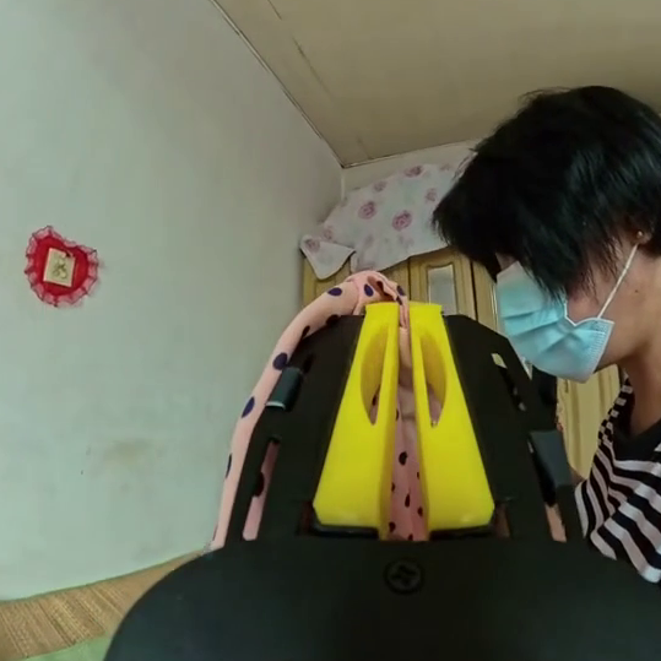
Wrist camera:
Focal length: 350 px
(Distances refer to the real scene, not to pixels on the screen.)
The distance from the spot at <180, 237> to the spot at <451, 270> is 1.35 m.
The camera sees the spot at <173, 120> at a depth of 1.23 m.
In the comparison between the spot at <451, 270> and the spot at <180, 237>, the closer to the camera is the spot at <180, 237>.
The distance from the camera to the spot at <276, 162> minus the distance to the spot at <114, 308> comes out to 0.75 m.
